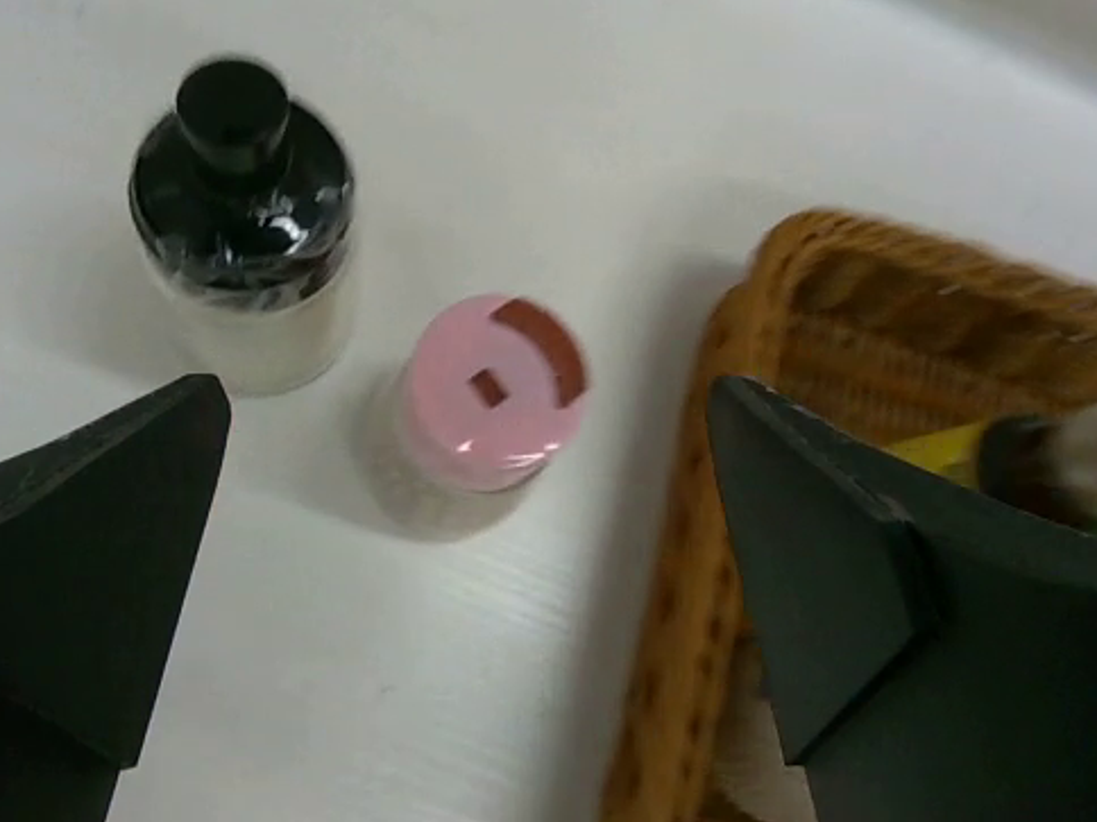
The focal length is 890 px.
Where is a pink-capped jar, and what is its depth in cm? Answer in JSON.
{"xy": [486, 404], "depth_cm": 22.1}
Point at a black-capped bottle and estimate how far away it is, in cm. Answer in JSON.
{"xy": [243, 184], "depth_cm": 20.9}
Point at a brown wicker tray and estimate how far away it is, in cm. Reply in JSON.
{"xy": [903, 331], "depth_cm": 35.5}
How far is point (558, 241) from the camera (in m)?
0.36
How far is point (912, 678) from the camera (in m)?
0.07
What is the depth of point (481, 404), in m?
0.22
